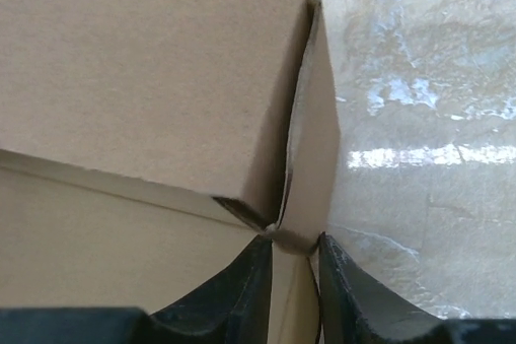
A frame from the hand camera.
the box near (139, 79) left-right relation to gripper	left
